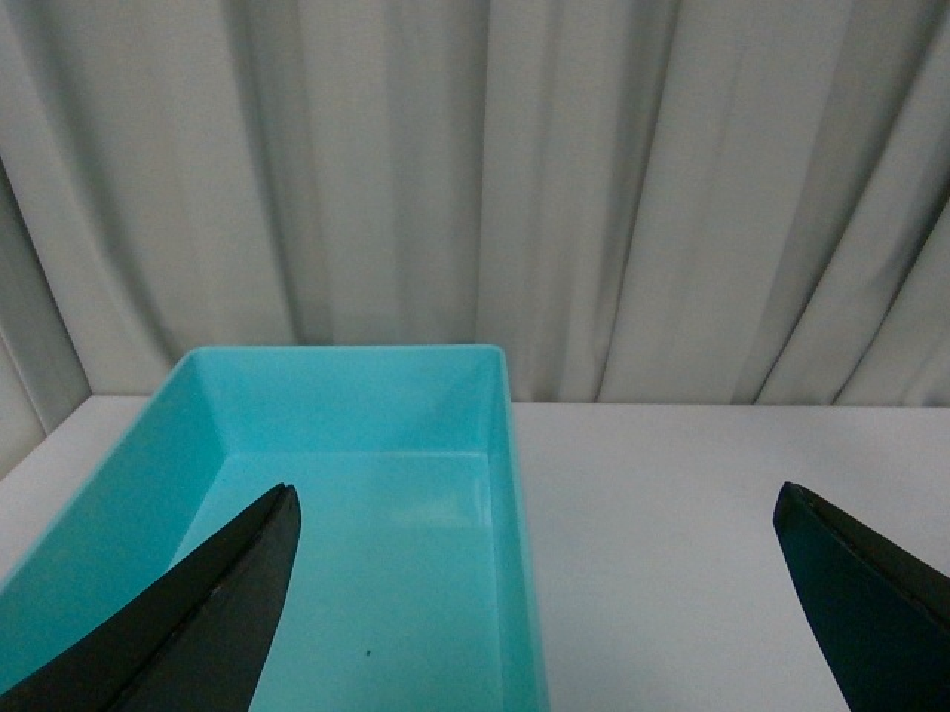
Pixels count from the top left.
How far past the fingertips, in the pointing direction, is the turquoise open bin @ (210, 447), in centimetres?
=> Around 29.4 centimetres forward.
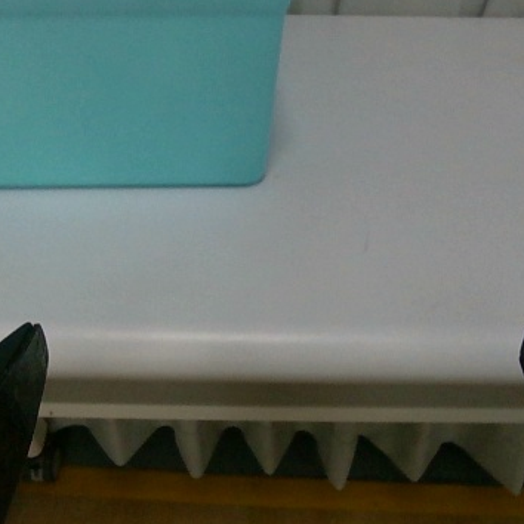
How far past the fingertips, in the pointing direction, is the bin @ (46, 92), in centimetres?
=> Around 20.0 centimetres forward.
